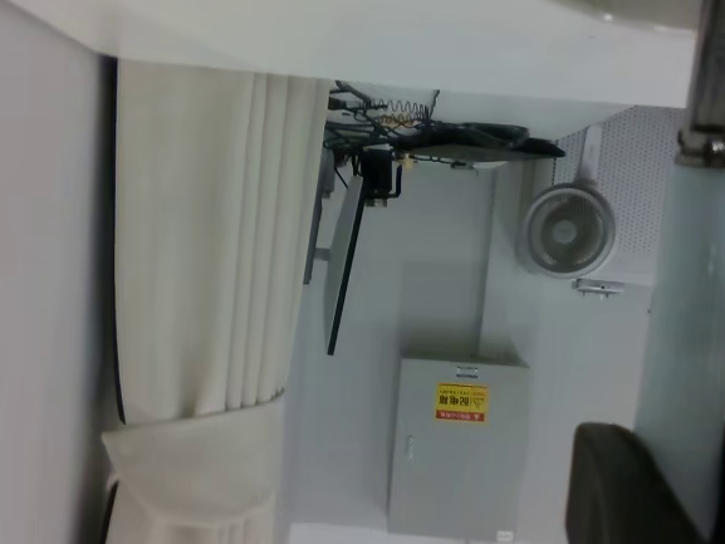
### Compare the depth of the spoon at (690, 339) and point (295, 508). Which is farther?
point (295, 508)

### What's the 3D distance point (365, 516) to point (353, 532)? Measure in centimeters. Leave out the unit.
9

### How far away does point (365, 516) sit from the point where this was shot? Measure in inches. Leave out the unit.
142

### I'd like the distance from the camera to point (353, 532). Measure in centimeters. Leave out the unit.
361

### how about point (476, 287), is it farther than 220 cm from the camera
yes

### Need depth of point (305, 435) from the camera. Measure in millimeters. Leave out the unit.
3578

